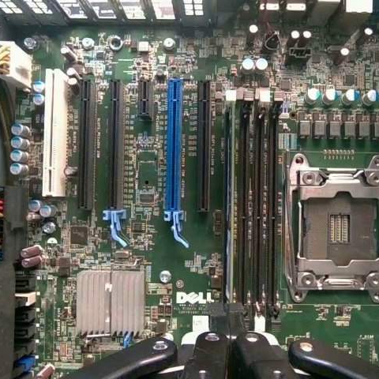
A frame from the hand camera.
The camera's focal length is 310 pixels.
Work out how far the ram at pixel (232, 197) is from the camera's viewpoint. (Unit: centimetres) 19.8 cm.
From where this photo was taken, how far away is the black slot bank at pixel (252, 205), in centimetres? 21.5 cm.
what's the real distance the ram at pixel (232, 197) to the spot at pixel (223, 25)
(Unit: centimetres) 12.6 cm.
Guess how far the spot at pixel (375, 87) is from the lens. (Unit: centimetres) 21.3 cm.
